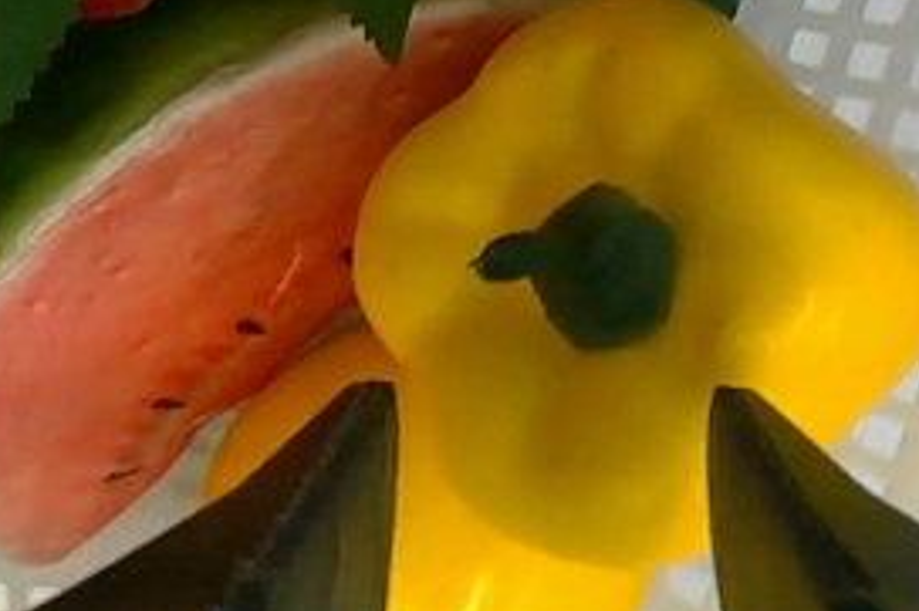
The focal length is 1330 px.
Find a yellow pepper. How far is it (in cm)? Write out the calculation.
Position in the image: (633, 227)
Edges: (438, 460), (815, 107)
Apparent span = √((815 - 438)² + (460 - 107)²) = 516 px
Physical span ≈ 6.6 cm
Distance from the camera = focal length · physical span / apparent span = 1330 · 6.6 / 516 = 17.0 cm
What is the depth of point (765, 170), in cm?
15.5
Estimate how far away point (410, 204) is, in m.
0.180
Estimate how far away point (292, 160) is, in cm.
19.3
